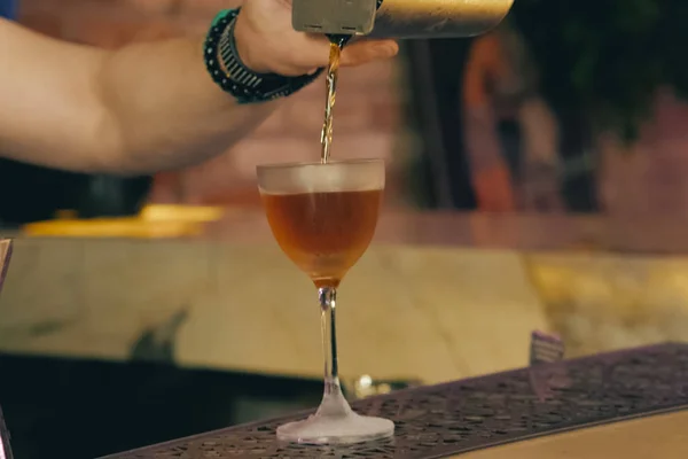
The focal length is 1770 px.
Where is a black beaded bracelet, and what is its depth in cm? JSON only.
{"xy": [239, 71], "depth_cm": 121.1}
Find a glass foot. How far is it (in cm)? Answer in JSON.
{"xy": [336, 429], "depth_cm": 96.2}
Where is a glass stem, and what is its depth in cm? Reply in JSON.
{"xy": [330, 356], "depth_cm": 97.3}
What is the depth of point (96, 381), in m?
1.755
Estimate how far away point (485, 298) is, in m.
1.535
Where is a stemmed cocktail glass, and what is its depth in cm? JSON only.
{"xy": [327, 254], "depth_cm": 98.3}
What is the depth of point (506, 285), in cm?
152.0
